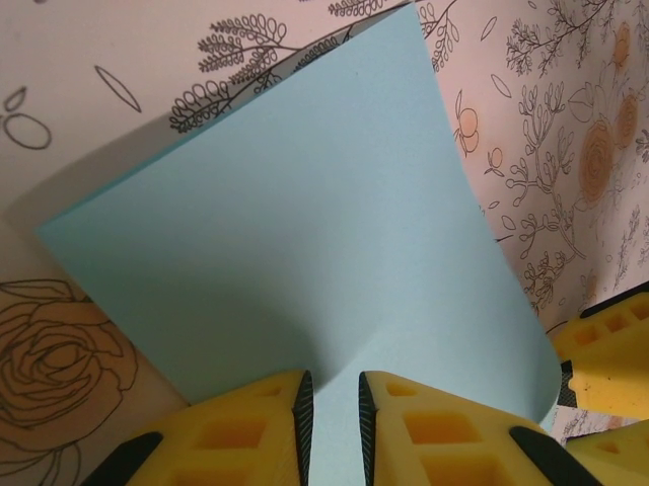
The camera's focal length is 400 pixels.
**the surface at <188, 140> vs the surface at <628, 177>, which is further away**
The surface at <628, 177>.

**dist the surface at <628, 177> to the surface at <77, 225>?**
26.0 centimeters.

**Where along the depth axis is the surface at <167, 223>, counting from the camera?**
7.0 centimeters.

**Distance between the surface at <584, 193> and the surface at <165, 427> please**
19.5 centimeters.

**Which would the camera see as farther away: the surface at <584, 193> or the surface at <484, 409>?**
The surface at <584, 193>.

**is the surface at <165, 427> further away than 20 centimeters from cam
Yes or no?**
No.

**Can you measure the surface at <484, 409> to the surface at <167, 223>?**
6.5 centimeters.

